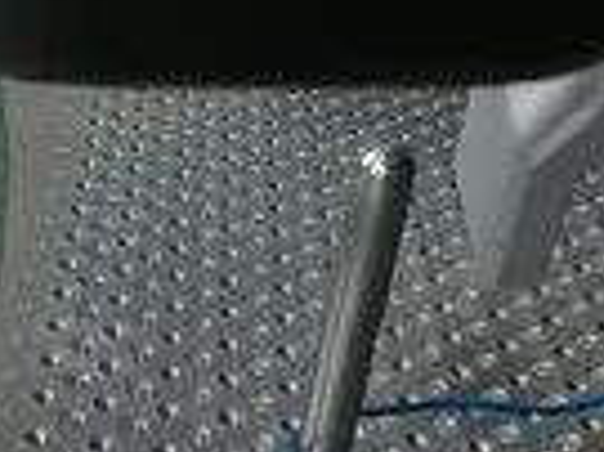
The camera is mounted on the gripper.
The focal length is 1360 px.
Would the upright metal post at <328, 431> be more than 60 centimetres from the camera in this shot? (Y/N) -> N
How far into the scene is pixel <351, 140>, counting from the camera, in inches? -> 24.6
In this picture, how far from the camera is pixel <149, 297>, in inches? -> 19.2
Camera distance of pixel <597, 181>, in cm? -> 62.6
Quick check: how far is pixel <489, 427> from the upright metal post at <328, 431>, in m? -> 0.175
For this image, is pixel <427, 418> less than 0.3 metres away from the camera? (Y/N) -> N
